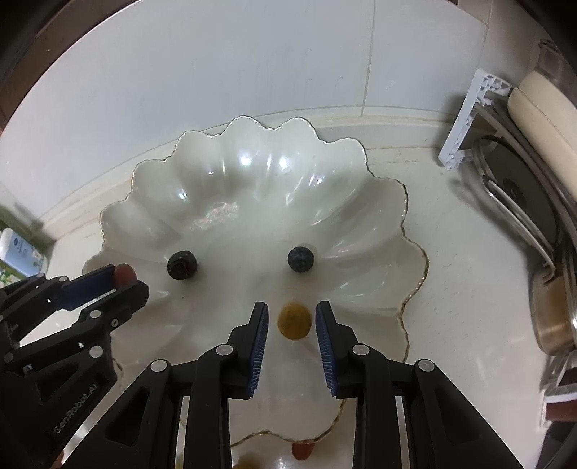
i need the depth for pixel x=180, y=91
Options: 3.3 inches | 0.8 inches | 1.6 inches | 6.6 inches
6.6 inches
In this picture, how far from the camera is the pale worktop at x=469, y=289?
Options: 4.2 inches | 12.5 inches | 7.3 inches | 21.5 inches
7.3 inches
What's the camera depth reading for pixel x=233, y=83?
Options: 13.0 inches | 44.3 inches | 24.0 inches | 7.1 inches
7.1 inches
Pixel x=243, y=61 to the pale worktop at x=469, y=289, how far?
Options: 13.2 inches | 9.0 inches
13.2 inches
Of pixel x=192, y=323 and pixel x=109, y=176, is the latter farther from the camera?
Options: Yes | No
Yes
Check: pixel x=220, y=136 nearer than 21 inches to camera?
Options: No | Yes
Yes
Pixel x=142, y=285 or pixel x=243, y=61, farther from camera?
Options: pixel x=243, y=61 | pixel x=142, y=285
pixel x=243, y=61
